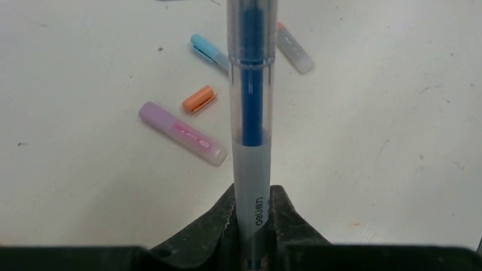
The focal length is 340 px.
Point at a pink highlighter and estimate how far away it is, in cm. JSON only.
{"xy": [158, 118], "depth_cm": 41.0}
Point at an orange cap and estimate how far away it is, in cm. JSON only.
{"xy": [204, 94], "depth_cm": 42.4}
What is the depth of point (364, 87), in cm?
47.1
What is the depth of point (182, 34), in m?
0.47
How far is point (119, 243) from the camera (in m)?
0.37
